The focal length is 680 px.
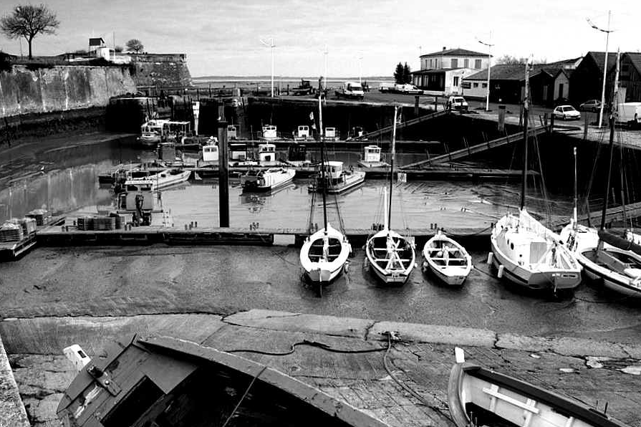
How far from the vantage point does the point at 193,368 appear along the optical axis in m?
4.94

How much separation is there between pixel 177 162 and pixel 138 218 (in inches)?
507

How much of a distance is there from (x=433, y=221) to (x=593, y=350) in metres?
10.1

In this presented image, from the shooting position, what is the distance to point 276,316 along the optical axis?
10660 mm

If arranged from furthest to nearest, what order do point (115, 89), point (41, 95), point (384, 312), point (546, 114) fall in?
point (115, 89)
point (41, 95)
point (546, 114)
point (384, 312)

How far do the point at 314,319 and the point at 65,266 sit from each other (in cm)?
598

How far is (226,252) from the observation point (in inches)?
579

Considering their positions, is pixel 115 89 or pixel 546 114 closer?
pixel 546 114

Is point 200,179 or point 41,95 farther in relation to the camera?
point 41,95

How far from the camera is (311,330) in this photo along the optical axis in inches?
381

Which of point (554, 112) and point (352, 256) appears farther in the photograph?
point (554, 112)

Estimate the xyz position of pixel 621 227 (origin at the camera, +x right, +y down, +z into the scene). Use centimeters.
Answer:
(738, 35, 1708)

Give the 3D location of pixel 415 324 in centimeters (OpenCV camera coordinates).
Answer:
(148, 173, 1069)

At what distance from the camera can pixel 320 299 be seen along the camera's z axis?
12106 mm

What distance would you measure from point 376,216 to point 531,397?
14592 mm

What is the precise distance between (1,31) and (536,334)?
851 inches

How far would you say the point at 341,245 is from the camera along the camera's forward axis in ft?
46.0

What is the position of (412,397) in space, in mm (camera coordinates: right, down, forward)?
(994, 1989, 7362)

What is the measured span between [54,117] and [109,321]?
33884mm

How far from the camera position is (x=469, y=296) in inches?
496

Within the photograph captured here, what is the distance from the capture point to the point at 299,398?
4594 millimetres

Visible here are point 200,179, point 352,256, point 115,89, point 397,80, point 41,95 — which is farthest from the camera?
point 397,80

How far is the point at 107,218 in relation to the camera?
1590 centimetres
